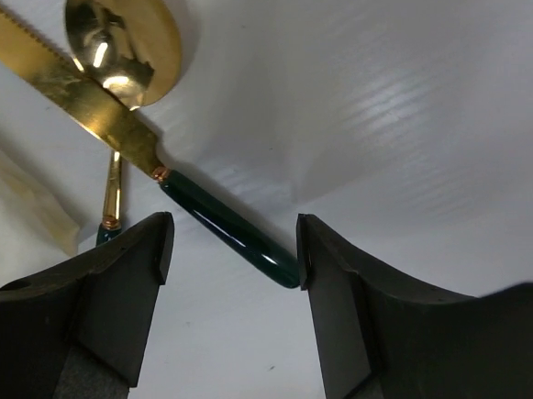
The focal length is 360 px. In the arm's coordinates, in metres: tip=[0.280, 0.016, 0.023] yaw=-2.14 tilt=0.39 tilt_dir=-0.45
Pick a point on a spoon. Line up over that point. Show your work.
Spoon: pixel (121, 27)
Spot straight below the gripper: (235, 211)
Gap right in the image ≈ -0.035 m
Gap up in the image ≈ 0.075 m
Image right, in the arm's axes = (cos(yaw), sin(yaw)) = (cos(-2.14), sin(-2.14)) = (-0.539, -0.842)
Image up, in the arm's axes = (-sin(yaw), cos(yaw)) = (0.842, -0.539)
Move = gap right · image right + gap up · image up = -0.035 · (-0.539, -0.842) + 0.075 · (0.842, -0.539) = (0.082, -0.011) m
Target = tip + move = (0.280, 0.016) + (0.082, -0.011) = (0.362, 0.005) m
Length of the move = √(0.082² + (-0.011)²) = 0.083 m
Lined up to begin with (within 0.02 m)? 0.083 ≥ 0.02, so no
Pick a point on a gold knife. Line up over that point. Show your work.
Gold knife: pixel (103, 105)
Spot straight below the gripper: (235, 211)
Gap right in the image ≈ -0.049 m
Gap up in the image ≈ 0.047 m
Image right, in the arm's axes = (cos(yaw), sin(yaw)) = (cos(-2.14), sin(-2.14)) = (-0.539, -0.842)
Image up, in the arm's axes = (-sin(yaw), cos(yaw)) = (0.842, -0.539)
Move = gap right · image right + gap up · image up = -0.049 · (-0.539, -0.842) + 0.047 · (0.842, -0.539) = (0.066, 0.016) m
Target = tip + move = (0.280, 0.016) + (0.066, 0.016) = (0.346, 0.032) m
Length of the move = √(0.066² + 0.016²) = 0.068 m
Lined up to begin with (within 0.02 m)? 0.068 ≥ 0.02, so no
